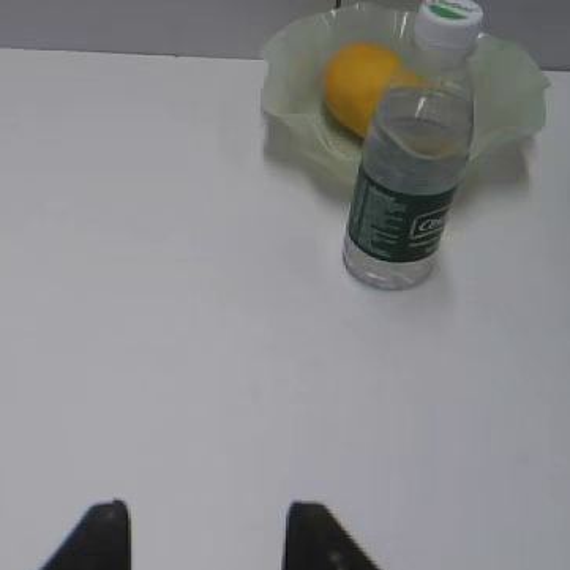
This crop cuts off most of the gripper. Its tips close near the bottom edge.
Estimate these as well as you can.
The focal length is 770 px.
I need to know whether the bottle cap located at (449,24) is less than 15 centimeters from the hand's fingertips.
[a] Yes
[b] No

b

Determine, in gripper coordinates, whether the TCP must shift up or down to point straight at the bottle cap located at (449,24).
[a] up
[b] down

a

